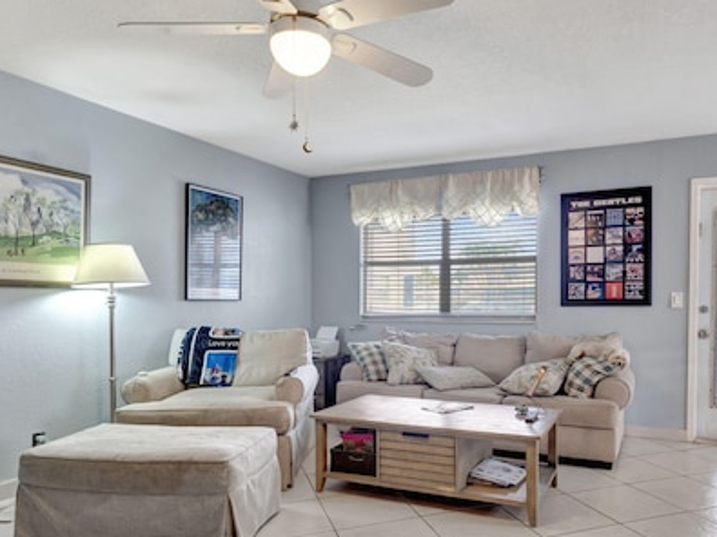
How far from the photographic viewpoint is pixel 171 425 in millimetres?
3125

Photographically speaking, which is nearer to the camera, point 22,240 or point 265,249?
point 22,240

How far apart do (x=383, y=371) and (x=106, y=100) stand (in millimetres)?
2671

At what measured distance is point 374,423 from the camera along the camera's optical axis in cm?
281

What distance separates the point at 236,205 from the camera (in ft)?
15.4

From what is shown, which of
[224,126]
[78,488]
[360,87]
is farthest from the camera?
[224,126]

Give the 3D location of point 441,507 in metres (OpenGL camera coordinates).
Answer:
(0.45, -1.27, -2.71)

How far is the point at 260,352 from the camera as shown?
3874 mm

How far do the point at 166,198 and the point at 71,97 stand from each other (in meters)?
0.87

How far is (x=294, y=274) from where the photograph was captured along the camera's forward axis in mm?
5359

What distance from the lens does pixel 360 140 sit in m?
4.30

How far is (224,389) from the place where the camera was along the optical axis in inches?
144

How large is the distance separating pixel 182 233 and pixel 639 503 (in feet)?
11.8

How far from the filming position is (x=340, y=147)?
4519 millimetres

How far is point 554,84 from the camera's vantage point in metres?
3.03

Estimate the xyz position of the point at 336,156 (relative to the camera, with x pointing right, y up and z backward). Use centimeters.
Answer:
(-17, 98, -483)

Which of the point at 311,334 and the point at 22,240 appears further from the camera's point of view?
the point at 311,334

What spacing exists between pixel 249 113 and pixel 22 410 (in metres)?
2.26

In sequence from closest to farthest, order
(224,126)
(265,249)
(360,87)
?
(360,87) → (224,126) → (265,249)

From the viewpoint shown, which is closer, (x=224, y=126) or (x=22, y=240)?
(x=22, y=240)

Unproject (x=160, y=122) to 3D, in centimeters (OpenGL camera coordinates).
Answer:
(-138, 103, -402)

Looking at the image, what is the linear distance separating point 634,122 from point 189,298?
3533 mm

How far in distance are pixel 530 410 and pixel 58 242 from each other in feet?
9.73
